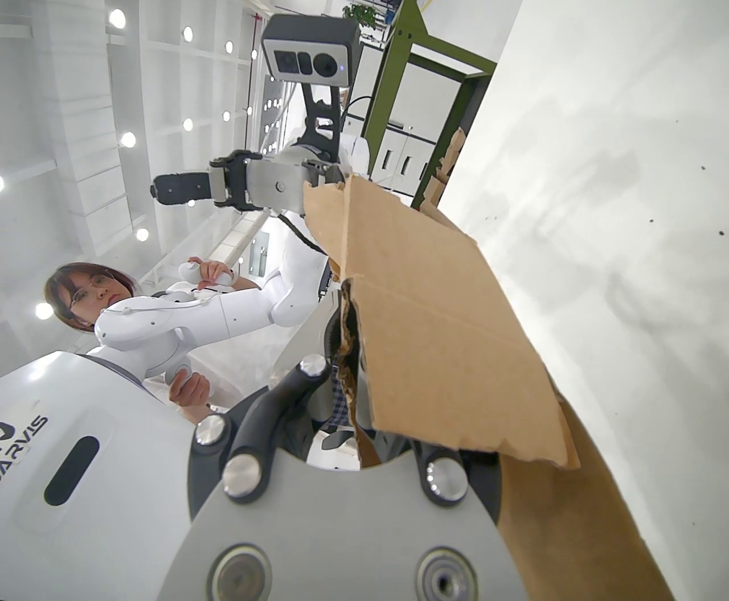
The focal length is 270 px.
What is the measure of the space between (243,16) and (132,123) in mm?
3768

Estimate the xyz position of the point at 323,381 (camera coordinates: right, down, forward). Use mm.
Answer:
(-10, 28, 82)

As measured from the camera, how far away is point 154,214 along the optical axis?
4.565 metres

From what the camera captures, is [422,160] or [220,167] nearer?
[220,167]

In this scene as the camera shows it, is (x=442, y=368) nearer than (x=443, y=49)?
Yes

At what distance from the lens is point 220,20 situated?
4.743 m

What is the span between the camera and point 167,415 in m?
0.352

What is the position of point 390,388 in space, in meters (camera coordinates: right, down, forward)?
(0.008, 0.022, 0.062)

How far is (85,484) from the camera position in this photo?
0.250 meters

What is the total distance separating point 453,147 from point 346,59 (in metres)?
0.873

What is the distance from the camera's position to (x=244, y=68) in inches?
229.23

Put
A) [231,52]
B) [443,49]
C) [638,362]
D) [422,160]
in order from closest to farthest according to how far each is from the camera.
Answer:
[638,362] < [443,49] < [422,160] < [231,52]

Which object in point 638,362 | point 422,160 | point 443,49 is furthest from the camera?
point 422,160

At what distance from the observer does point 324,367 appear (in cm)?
8.4

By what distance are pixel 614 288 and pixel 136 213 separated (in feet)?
18.842

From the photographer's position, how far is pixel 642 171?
196 millimetres

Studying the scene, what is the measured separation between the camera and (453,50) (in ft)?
2.163

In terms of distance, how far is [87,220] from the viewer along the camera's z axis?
3555mm

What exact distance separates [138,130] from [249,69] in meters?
3.506

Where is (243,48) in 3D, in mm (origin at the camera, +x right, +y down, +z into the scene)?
(-2478, -5348, 5618)

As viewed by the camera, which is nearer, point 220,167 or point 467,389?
point 467,389

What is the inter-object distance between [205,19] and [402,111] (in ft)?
18.887

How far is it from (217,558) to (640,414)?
258mm
